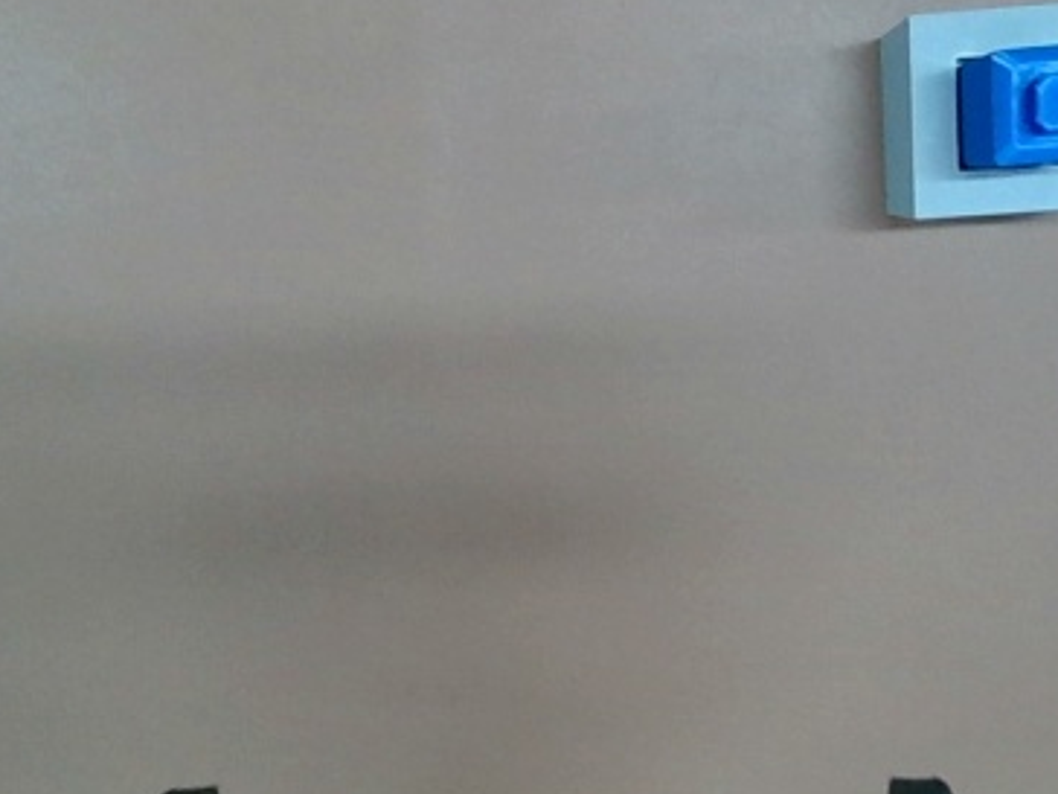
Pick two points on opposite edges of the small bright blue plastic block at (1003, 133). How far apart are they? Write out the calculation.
Real size ≈ 8.9 cm
Edges: (998, 11), (1007, 214)
Size in the image = sqrt((1007 - 998)^2 + (214 - 11)^2) = 203 px
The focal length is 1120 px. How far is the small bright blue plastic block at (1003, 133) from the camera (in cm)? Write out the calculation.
Distance = focal length * real size / size in the image = 1120 * 8.9 / 203 = 49.1 cm
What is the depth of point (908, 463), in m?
0.602
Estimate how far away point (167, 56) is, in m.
0.590
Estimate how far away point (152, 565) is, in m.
0.635
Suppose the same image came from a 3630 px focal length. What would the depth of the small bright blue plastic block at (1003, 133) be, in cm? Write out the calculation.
Distance = focal length * real size / size in the image = 3630 * 8.9 / 203 = 159.1 cm
